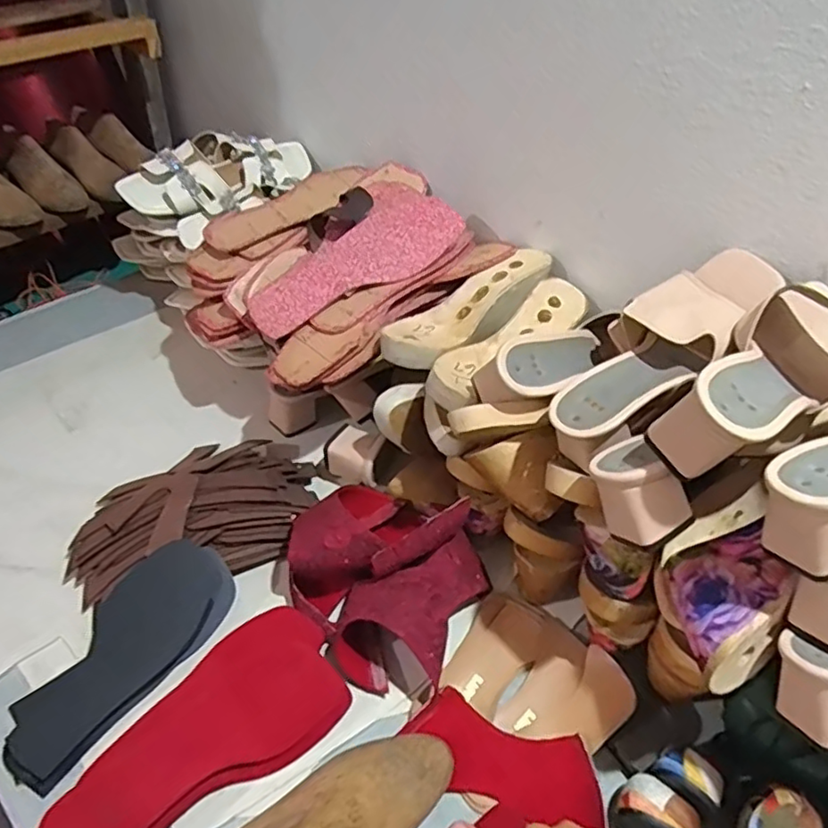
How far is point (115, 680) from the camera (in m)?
0.543
